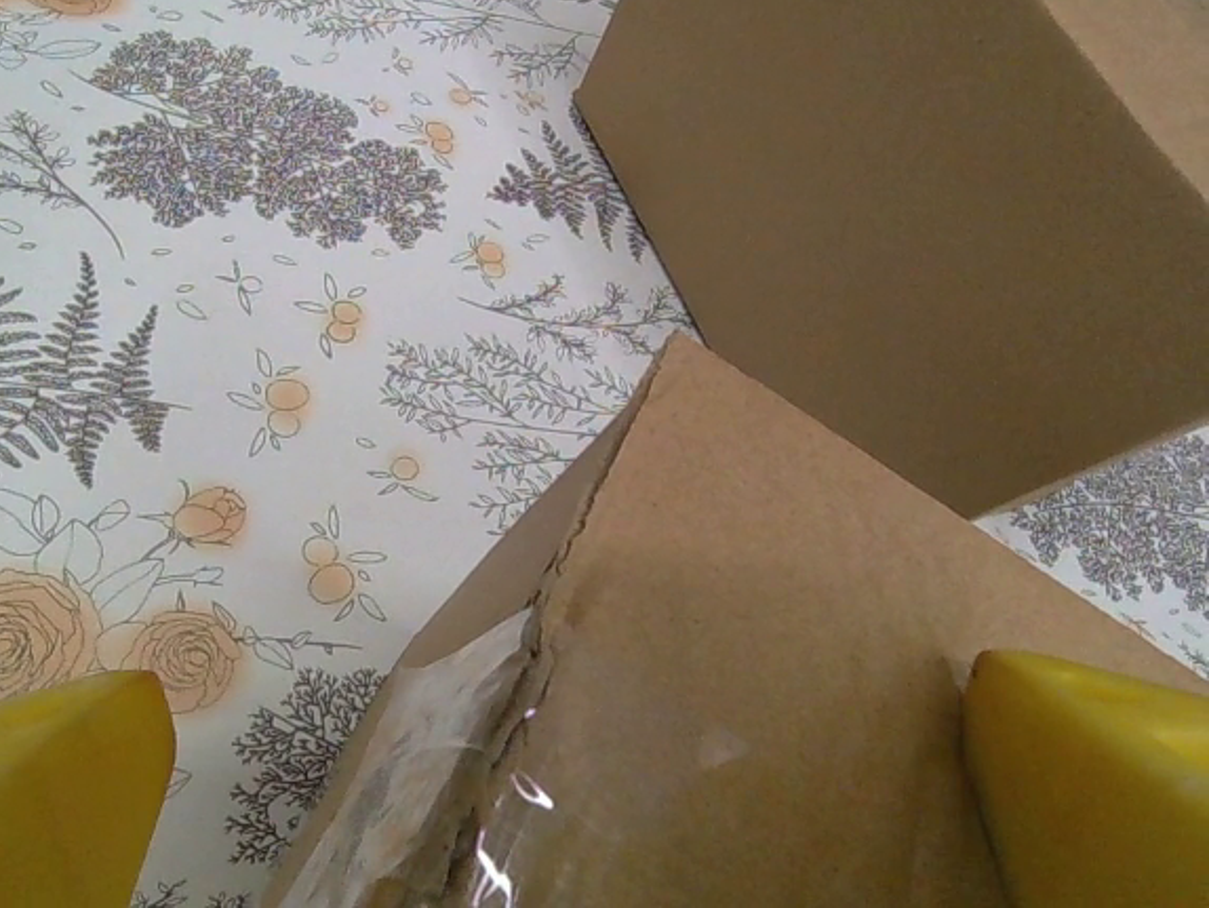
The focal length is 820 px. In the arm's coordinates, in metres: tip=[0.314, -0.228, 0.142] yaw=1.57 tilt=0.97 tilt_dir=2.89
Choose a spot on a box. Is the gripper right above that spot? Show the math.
Box: pixel (683, 698)
Spot straight below the gripper: (557, 704)
Gap right in the picture ≈ 0.008 m
Gap up in the picture ≈ -0.001 m
Picture right, in the arm's axes = (cos(yaw), sin(yaw)) = (cos(1.57), sin(1.57)) = (0.001, 1.000)
Picture up, in the arm's axes = (-sin(yaw), cos(yaw)) = (-1.000, 0.001)
Move = gap right × picture right + gap up × picture up = 0.008 × (0.001, 1.000) + (-0.001) × (-1.000, 0.001) = (0.001, 0.008) m
Goal = tip + move = (0.314, -0.228) + (0.001, 0.008) = (0.315, -0.220) m
Distance to move = √(0.001² + 0.008²) = 0.008 m
Lined up (within 0.02 m)? 0.008 < 0.02, so yes
